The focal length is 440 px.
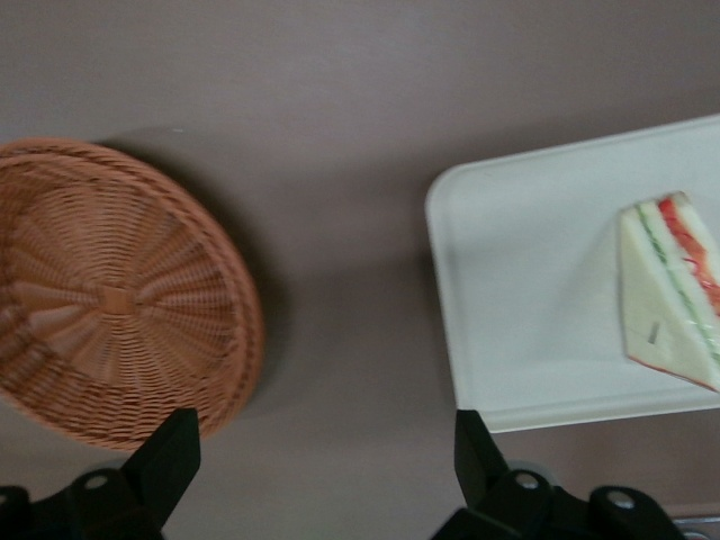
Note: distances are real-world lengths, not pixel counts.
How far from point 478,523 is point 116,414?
17.84 inches

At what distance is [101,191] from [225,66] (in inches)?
5.88

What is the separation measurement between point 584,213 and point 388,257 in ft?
0.544

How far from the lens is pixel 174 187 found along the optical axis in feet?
1.034

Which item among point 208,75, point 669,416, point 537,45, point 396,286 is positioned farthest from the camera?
point 669,416

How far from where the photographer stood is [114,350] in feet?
1.404

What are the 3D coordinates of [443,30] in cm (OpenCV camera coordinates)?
(5.9, -18.0, 31.8)

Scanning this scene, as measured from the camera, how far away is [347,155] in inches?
14.01

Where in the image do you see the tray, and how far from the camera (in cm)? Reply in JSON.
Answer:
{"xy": [518, 293], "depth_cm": 38.7}

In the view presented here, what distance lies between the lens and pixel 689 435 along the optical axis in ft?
1.414

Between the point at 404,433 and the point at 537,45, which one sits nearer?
the point at 537,45

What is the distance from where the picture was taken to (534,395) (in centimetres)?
42.6

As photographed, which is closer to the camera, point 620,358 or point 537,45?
point 537,45

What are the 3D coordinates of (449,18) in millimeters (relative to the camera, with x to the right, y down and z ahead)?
(63, -187, 315)

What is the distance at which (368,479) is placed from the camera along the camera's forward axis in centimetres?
48.5

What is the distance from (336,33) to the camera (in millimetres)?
324

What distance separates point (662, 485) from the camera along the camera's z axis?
456 mm

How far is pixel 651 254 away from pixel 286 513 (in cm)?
46.9
